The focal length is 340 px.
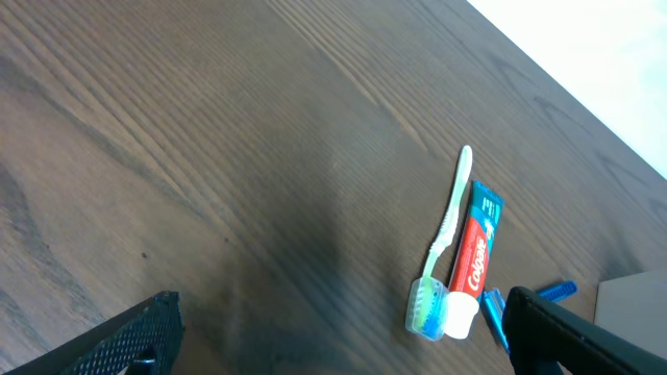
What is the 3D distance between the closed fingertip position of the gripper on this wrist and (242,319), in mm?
100

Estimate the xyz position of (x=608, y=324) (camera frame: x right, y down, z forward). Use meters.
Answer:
(0.227, 0.114, 0.279)

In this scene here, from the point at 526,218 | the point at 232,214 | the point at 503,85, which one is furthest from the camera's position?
the point at 503,85

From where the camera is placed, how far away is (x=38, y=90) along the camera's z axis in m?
0.187

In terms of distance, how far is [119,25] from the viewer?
230mm

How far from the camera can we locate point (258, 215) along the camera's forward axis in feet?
0.681

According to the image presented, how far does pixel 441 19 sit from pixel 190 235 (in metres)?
0.425

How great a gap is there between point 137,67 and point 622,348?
26.6 centimetres

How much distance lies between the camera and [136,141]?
197 mm

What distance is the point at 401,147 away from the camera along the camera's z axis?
0.959 ft

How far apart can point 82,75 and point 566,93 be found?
59.8 cm

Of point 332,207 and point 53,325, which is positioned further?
point 332,207

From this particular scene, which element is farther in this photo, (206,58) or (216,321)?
(206,58)

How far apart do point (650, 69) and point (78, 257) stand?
660mm

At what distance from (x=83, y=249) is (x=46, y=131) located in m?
0.071

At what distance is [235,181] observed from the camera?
211mm

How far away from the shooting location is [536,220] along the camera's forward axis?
0.326 metres

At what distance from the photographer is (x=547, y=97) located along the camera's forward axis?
1.560 ft

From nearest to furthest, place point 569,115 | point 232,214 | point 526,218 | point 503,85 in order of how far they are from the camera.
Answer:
point 232,214 → point 526,218 → point 503,85 → point 569,115

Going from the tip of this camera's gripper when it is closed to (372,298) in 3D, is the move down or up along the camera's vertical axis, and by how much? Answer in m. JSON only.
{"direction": "down", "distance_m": 0.036}

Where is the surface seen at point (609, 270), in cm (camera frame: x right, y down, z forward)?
(27.6, 8.3, 33.8)

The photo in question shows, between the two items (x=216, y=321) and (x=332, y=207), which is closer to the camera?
(x=216, y=321)

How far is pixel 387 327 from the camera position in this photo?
0.208 metres

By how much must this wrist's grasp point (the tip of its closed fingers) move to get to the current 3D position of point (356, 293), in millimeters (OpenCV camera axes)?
(14, 32, 115)

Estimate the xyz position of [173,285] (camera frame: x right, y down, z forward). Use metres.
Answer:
(-0.082, 0.049, 0.170)

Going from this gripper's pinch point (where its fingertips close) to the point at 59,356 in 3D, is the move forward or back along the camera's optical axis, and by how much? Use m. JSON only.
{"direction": "back", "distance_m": 0.036}

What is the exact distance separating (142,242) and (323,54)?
0.719 ft
